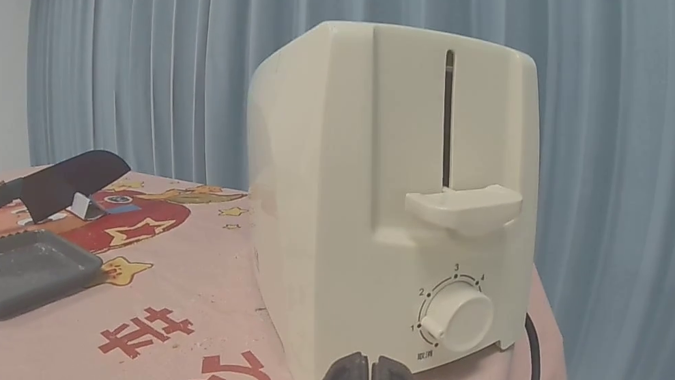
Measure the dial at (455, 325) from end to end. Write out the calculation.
Actual span: about 2.9 cm
Edges: (443, 348), (477, 288)
Apparent span = sqrt((477 - 443)^2 + (348 - 288)^2) = 69 px
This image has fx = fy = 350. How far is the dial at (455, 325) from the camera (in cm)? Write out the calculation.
Depth = focal length * actual span / apparent span = 350 * 2.9 / 69 = 14.7 cm
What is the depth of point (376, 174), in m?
0.131
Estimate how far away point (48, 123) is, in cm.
227.2
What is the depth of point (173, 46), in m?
1.319
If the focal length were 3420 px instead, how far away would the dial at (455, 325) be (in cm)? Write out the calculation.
Depth = focal length * actual span / apparent span = 3420 * 2.9 / 69 = 143.7 cm
